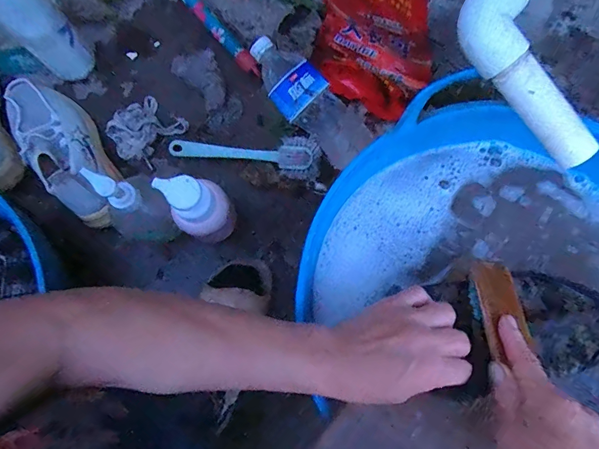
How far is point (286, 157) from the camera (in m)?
0.528
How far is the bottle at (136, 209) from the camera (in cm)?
45.9
